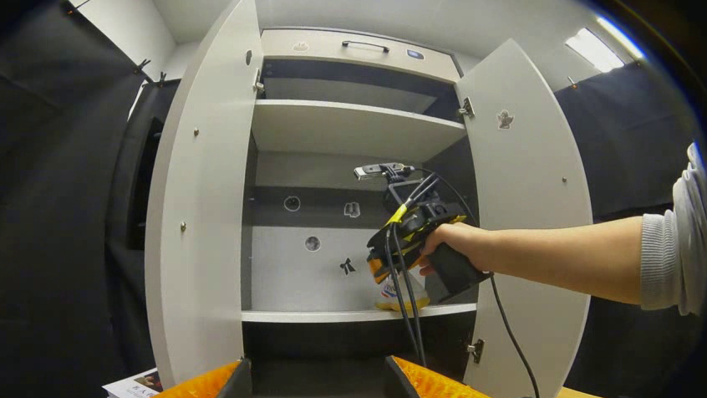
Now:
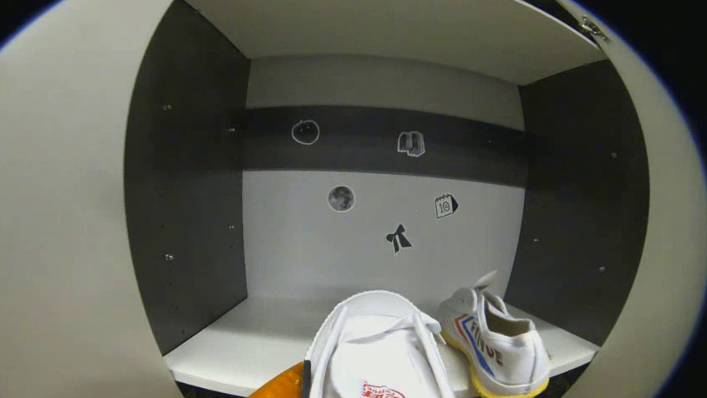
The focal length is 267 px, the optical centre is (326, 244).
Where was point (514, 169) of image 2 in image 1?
hidden
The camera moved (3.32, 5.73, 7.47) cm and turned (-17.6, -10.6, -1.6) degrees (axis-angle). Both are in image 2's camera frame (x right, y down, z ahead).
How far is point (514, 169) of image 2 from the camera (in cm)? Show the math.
Match in image 1: hidden, so can't triangulate
Depth by eye ~ 36.3 cm
